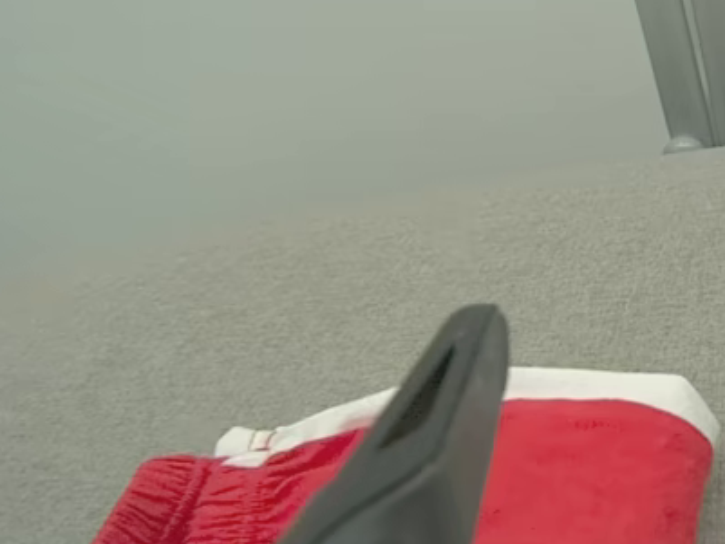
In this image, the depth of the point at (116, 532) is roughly 0.265 meters.
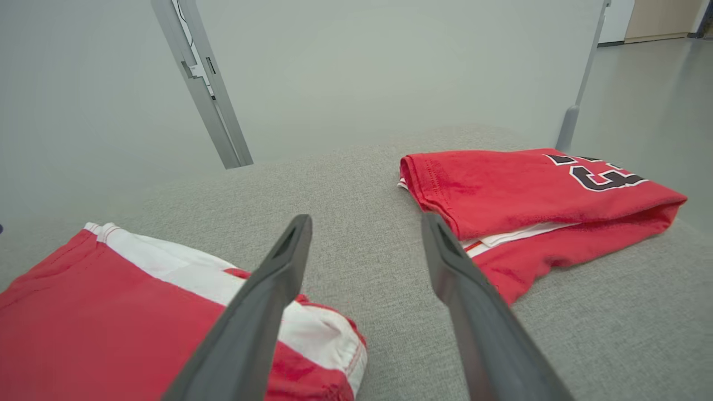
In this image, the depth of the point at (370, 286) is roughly 0.208 meters.
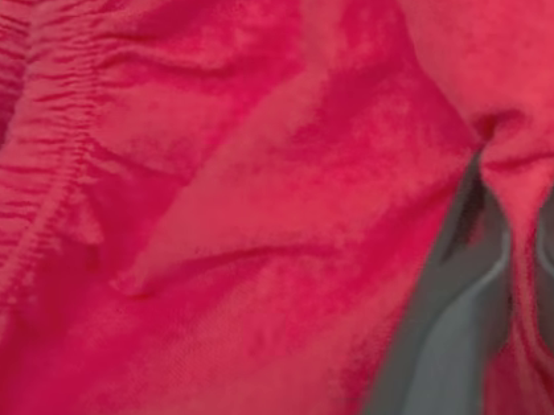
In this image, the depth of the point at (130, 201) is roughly 0.138 meters.
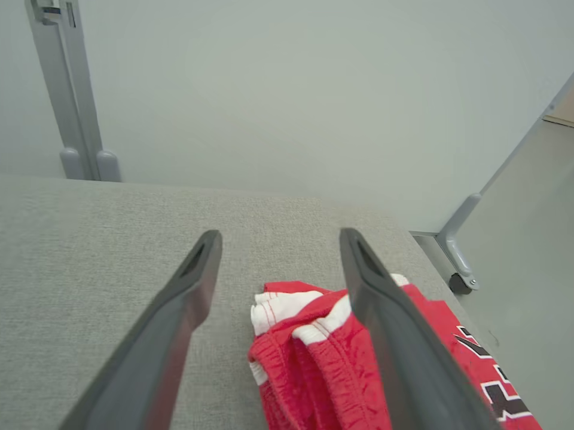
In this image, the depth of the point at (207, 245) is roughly 0.097 meters.
